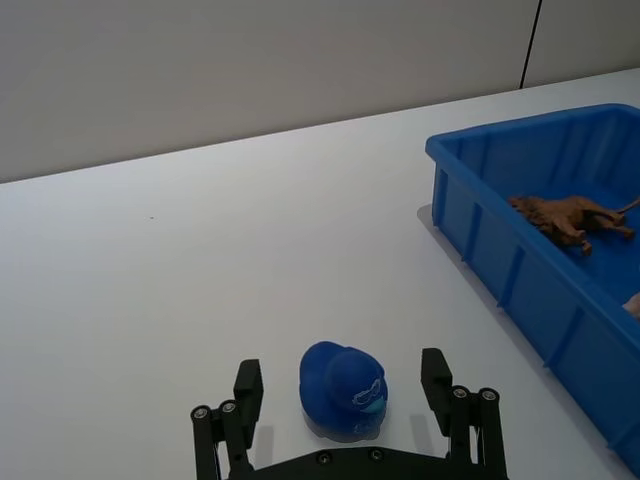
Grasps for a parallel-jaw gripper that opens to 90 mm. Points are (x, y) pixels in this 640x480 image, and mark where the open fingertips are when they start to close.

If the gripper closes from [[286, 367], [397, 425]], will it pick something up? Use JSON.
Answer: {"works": true}

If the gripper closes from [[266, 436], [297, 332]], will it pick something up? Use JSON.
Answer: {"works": false, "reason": "slips"}

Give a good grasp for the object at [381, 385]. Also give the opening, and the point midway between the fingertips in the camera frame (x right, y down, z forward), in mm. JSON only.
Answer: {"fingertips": [[278, 350], [413, 441]], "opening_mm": 85, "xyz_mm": [9, 82, 204]}

